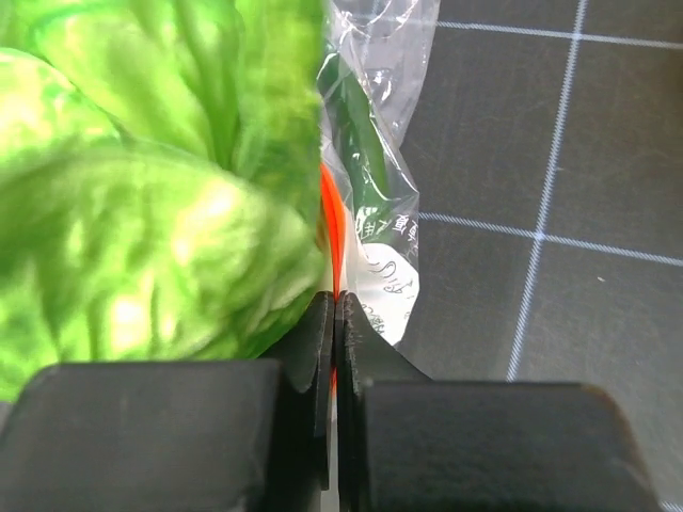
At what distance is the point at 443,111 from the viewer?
8.72 inches

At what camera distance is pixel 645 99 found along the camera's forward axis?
8.07 inches

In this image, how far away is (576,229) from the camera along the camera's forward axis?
0.665ft

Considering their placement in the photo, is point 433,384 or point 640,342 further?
point 640,342

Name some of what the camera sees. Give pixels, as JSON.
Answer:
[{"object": "green lettuce", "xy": [148, 203]}, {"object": "clear zip-top bag", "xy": [390, 235]}]

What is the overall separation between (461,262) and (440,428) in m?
0.186

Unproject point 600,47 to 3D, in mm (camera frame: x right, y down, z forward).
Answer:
(132, -107, 212)

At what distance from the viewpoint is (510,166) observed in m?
0.212

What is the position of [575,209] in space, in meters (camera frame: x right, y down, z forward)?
(0.114, -0.023, 0.204)

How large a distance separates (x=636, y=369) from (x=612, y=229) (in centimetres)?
6.6

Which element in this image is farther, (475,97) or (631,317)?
(475,97)

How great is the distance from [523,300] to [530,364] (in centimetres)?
3.1

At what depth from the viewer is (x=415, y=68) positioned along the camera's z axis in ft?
0.744

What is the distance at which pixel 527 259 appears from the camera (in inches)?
8.06

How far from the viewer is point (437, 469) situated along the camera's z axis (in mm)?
30

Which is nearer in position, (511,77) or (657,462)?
(657,462)

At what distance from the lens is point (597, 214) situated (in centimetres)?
20.2

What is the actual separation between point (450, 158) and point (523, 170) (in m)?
0.037
